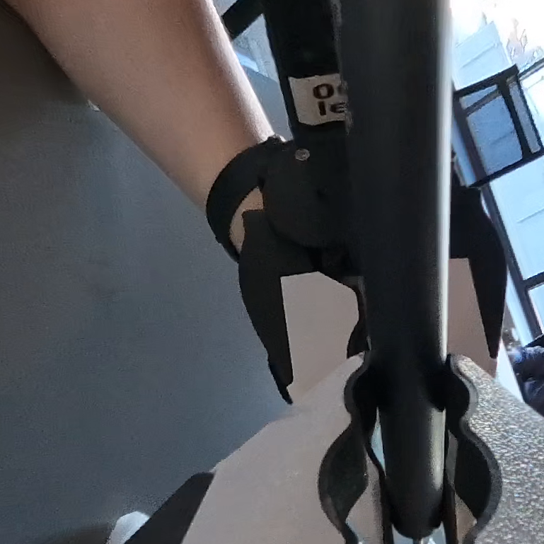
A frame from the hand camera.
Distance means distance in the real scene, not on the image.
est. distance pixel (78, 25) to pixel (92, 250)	0.119 meters
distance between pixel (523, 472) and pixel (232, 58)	0.337 meters
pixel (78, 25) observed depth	0.387 meters
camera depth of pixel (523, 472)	0.082 meters
